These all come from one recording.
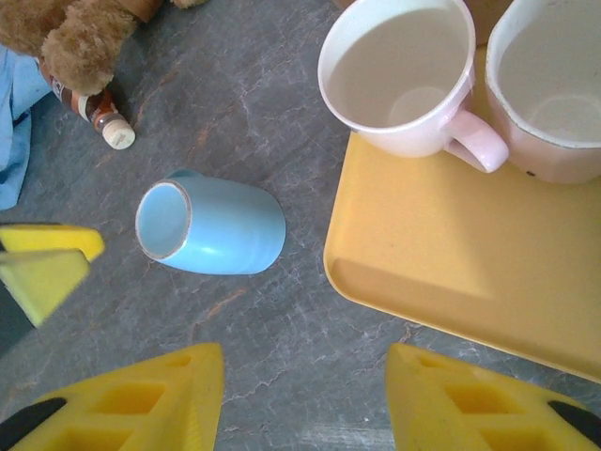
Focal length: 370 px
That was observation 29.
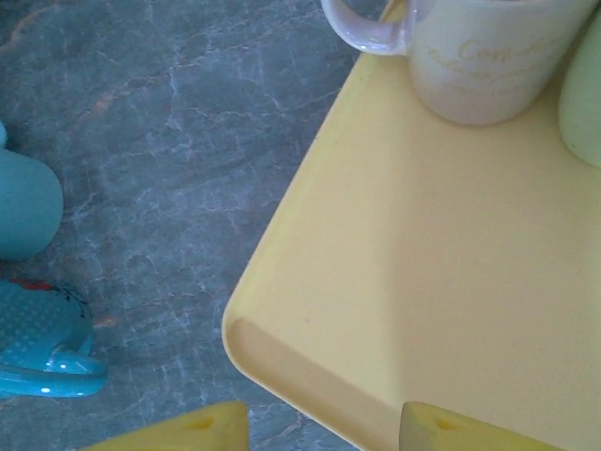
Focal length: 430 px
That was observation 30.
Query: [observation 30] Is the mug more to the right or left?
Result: right
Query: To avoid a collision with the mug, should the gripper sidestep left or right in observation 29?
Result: right
